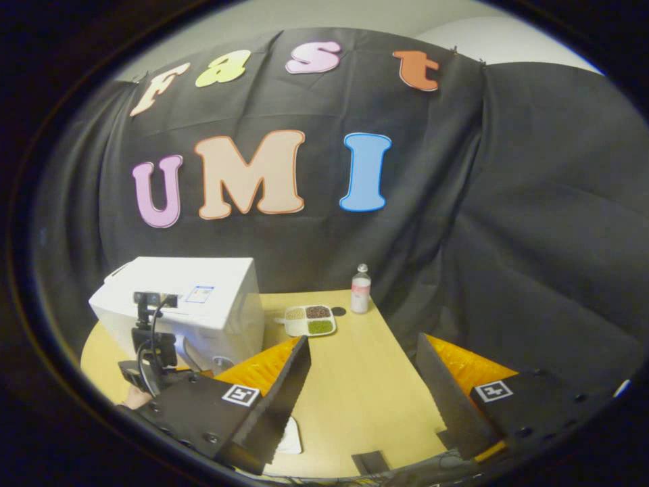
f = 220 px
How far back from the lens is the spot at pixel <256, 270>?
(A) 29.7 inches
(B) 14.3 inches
A
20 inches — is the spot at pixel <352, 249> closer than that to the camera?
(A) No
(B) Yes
A
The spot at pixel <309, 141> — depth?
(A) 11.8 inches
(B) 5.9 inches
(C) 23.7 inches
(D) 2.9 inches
C
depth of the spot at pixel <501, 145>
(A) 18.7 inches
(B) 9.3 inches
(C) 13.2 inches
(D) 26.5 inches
A
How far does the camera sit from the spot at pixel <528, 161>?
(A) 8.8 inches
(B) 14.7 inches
B
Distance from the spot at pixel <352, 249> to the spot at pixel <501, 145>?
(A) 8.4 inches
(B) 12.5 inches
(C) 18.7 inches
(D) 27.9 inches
D
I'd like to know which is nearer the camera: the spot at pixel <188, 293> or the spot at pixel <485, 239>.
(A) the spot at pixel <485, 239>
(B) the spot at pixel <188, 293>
B
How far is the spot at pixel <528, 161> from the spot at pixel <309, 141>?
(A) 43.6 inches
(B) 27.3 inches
B
